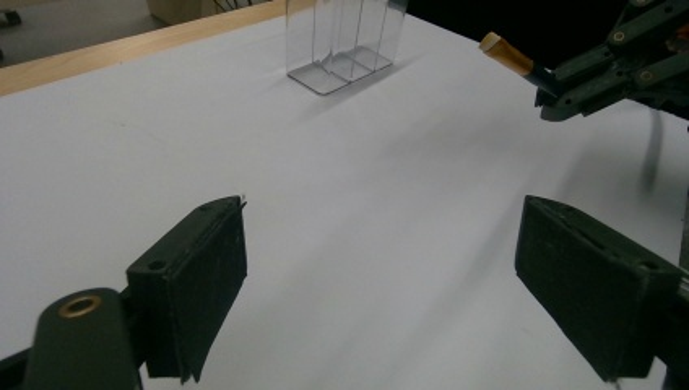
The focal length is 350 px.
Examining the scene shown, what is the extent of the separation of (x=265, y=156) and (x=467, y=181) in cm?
16.9

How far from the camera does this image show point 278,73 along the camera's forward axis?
0.379 m

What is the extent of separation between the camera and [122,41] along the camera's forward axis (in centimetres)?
42.5

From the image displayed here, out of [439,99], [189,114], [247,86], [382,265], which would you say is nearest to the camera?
[382,265]

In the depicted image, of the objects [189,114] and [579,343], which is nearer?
[579,343]

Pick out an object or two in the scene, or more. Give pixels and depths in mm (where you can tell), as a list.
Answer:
- pencil [512, 56]: 140 mm
- clear holder [345, 41]

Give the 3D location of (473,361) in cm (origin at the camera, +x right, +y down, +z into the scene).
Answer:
(7.2, 9.2, 19.3)

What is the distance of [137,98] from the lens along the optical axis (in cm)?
32.1

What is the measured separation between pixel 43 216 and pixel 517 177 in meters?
0.355

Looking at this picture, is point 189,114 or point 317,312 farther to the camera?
point 189,114

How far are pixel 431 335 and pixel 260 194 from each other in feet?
0.489

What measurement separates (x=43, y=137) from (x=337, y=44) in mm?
256

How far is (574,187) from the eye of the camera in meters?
0.305

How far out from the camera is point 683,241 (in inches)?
10.83

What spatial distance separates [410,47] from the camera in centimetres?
46.9

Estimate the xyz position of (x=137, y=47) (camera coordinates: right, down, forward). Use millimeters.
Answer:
(-245, -174, 415)

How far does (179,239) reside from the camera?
72 mm

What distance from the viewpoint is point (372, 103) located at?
36.2 centimetres
